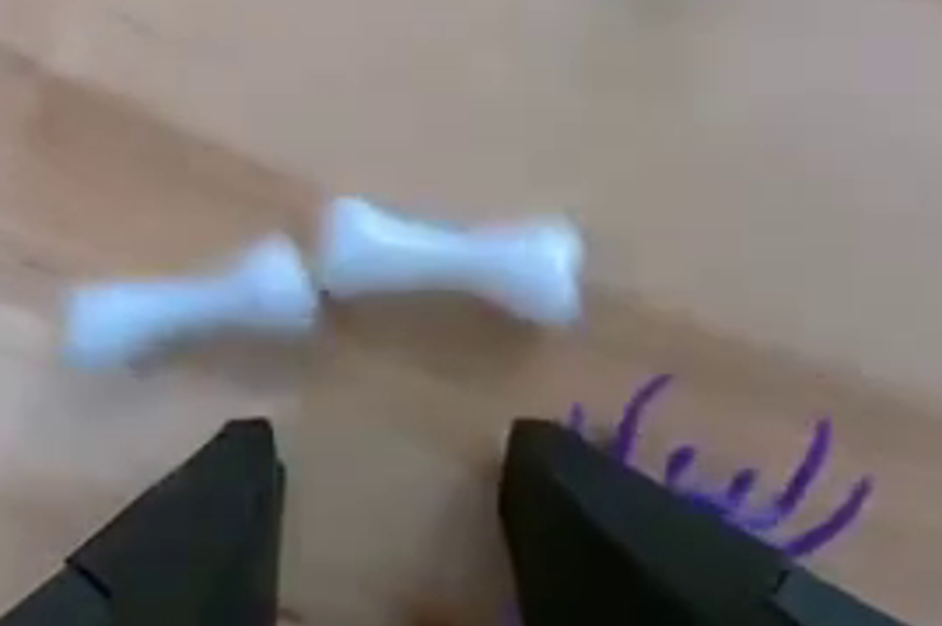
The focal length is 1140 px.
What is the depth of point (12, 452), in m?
0.109
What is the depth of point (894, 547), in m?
0.101
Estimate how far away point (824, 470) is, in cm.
10.2
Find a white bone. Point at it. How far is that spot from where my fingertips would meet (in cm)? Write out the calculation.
Where the fingertips would meet: pixel (413, 483), depth ≈ 11.0 cm
White bone: pixel (506, 264), depth ≈ 10.5 cm
Ahead = object depth − fingertip depth = 10.5 − 11.0 = -0.5 cm
Right of the fingertips ≈ 0.8 cm
Down from the fingertips ≈ -2.1 cm
Straight-line distance = √(ahead² + right² + down²) = √((-0.5)² + 0.8² + (-2.1)²) = 2.3 cm
